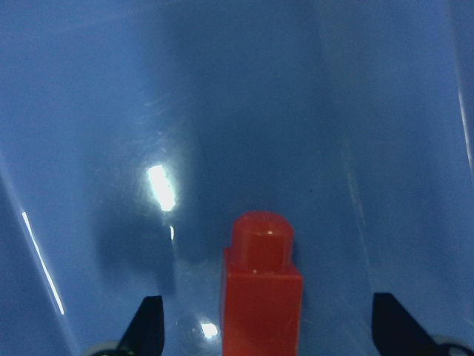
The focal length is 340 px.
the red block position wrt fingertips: Left: 0 cm, up: 2 cm, back: 2 cm
